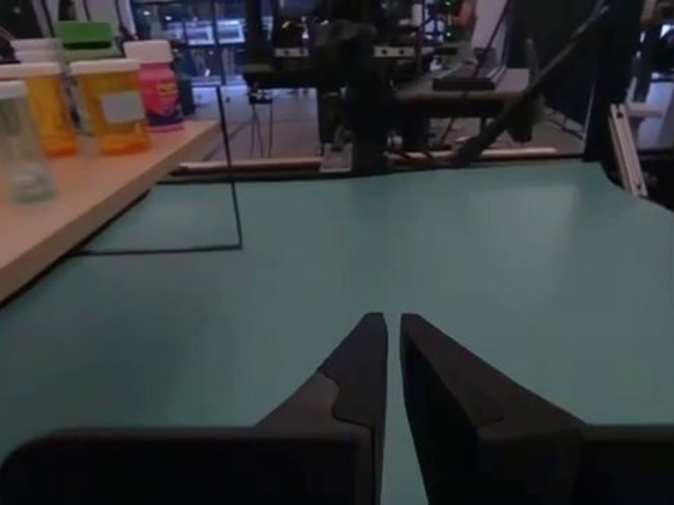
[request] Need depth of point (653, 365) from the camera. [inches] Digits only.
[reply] 12.0
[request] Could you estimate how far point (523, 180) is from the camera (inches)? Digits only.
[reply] 26.5
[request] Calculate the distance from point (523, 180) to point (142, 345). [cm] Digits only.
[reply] 56.1
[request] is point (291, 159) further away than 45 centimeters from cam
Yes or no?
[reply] yes
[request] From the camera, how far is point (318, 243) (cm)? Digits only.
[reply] 52.4
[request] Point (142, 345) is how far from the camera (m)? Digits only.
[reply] 0.370
